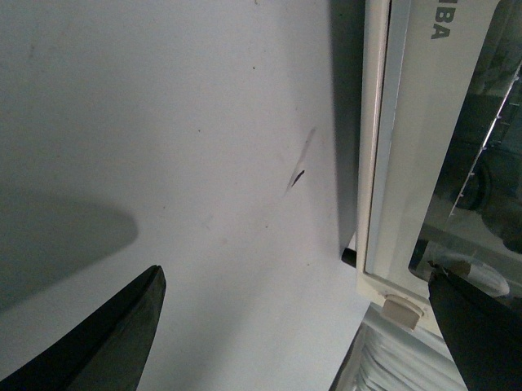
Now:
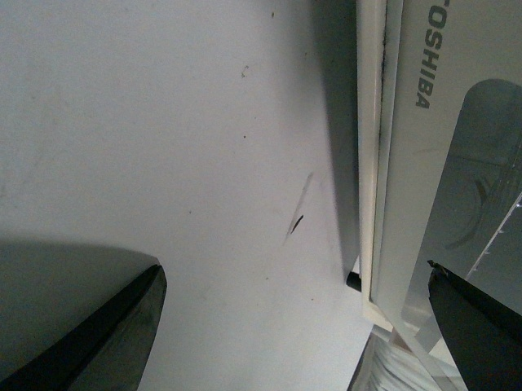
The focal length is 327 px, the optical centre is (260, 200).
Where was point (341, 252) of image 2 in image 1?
[338, 223]
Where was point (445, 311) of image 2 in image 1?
on the gripper
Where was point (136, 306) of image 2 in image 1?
on the gripper
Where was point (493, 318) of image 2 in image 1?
on the gripper
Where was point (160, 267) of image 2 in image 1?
on the gripper
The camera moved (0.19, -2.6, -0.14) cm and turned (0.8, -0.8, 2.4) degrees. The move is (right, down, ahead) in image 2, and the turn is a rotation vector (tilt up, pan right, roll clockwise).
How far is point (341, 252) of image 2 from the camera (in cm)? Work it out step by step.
Match in image 1: (338, 223)
Lens distortion: small
Corrected for the turn = (338, 223) rotated by (-0.8, 0.8, -2.4) degrees = (344, 224)
Disparity in y = 224 − 252 = -28 px
Pixels from centre = 224 − 200 = 24 px
Depth = (focal length × move down − pixels from centre × move ahead) / disparity = (327 × (-2.6) − 24 × (-0.14)) / (-28) = (-850.2 − (-3.36)) / (-28) = -846.84 / (-28) = 30.2 cm
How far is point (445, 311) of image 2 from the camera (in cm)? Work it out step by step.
Match in image 1: it moves with the camera, so can't triangulate
Estimated depth ≈ 9.2 cm
